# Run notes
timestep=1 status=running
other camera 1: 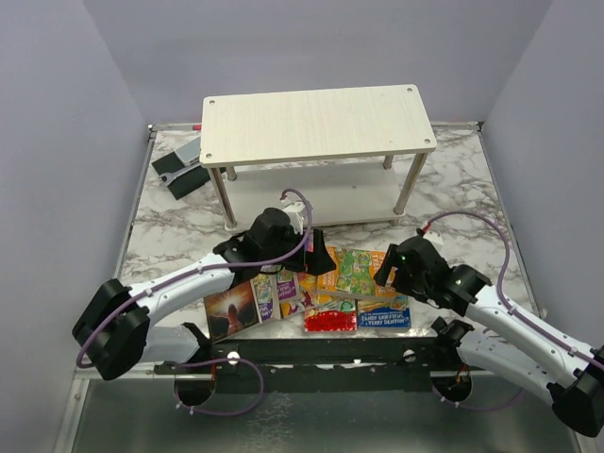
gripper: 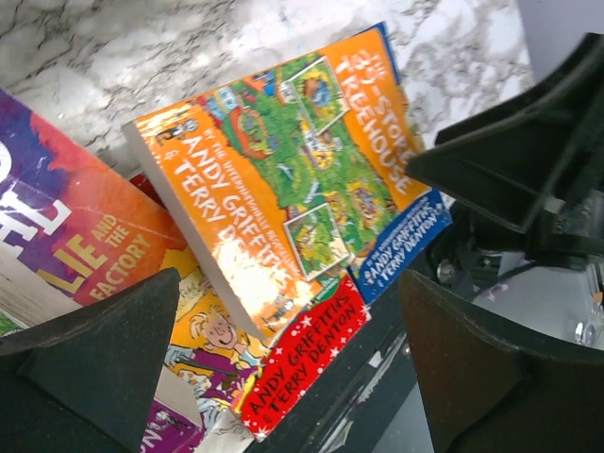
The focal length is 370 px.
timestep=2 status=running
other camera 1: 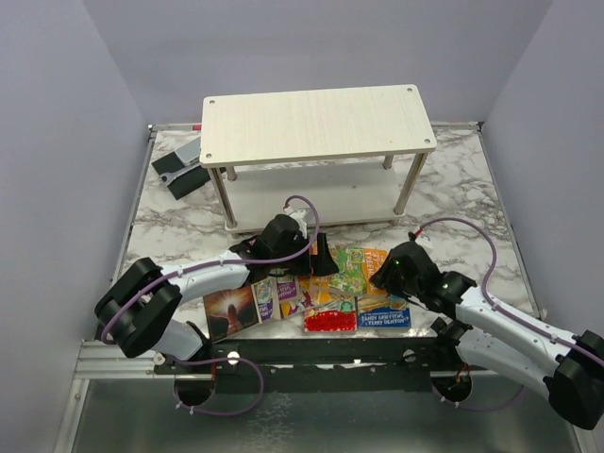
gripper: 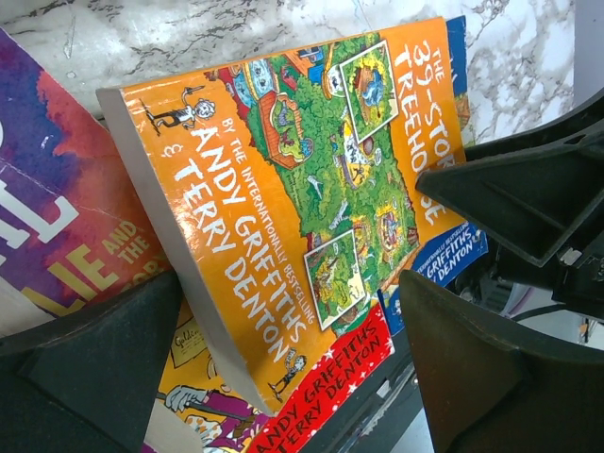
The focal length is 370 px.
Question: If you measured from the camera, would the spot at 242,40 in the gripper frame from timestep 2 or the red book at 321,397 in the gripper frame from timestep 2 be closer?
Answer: spot at 242,40 in the gripper frame from timestep 2

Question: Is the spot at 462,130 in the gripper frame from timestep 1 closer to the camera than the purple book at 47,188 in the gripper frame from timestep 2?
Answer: No.

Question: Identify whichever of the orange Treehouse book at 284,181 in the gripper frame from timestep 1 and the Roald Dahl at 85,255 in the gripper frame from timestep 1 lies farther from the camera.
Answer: orange Treehouse book

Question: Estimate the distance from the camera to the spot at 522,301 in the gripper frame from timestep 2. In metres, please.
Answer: 0.510

